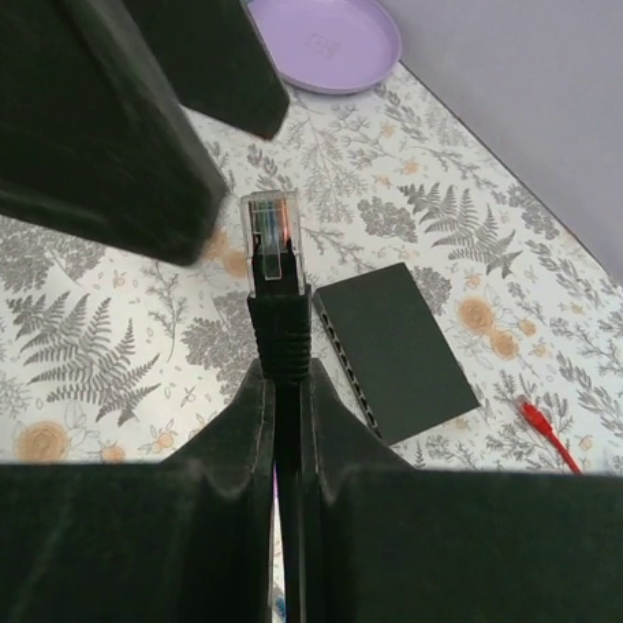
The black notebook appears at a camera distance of 489 millimeters.
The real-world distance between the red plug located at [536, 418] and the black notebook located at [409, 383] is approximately 134 millimeters.
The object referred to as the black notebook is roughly 154 millimeters long.
